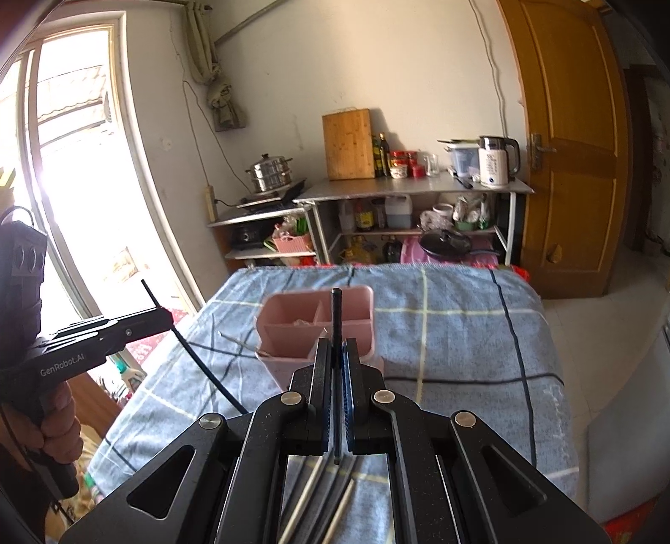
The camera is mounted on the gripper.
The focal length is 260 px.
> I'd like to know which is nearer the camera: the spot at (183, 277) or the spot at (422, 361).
Should be the spot at (422, 361).
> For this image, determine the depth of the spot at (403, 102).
Roughly 128 centimetres from the viewpoint.
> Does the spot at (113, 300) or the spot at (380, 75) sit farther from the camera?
The spot at (113, 300) is the more distant one.
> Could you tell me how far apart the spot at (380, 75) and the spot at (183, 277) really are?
Somewhere around 176 centimetres.
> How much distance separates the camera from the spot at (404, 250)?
The depth is 148 centimetres.
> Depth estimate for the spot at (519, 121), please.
The camera is 108 centimetres from the spot at (519, 121).
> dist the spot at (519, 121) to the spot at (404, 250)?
Approximately 114 centimetres.
